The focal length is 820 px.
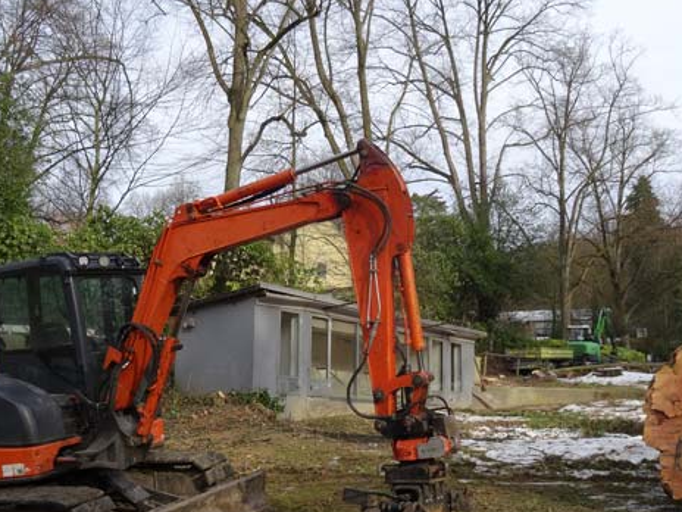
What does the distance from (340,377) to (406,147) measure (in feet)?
57.0

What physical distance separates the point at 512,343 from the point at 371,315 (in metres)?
27.6

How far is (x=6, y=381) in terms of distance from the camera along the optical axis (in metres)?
6.79

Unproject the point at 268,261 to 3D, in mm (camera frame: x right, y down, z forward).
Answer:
(-1772, 131, 20135)

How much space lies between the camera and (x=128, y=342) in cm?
686

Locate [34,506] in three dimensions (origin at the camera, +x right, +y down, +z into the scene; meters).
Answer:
(-2.31, 1.90, 6.25)

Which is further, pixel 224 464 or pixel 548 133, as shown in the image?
pixel 548 133

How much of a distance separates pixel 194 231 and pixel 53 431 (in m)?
1.95

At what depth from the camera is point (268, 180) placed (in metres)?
6.46

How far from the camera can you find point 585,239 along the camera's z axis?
41.4 m

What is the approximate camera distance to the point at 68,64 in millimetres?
24691

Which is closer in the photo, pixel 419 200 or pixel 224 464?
pixel 224 464

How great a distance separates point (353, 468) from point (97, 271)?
187 inches

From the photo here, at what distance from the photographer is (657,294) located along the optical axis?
144ft

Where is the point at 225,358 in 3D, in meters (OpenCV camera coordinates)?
(-2.31, 2.06, 16.50)

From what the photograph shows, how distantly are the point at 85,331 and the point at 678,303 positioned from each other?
147ft

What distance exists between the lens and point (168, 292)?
6871 millimetres

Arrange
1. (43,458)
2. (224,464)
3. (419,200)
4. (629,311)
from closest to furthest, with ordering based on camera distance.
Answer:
(43,458)
(224,464)
(419,200)
(629,311)

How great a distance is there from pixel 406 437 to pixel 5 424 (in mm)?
3192

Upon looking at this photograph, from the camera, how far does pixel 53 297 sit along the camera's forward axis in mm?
7001

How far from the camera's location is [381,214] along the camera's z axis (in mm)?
6018

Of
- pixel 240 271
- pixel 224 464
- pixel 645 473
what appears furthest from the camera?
pixel 240 271

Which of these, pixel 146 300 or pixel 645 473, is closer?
pixel 146 300
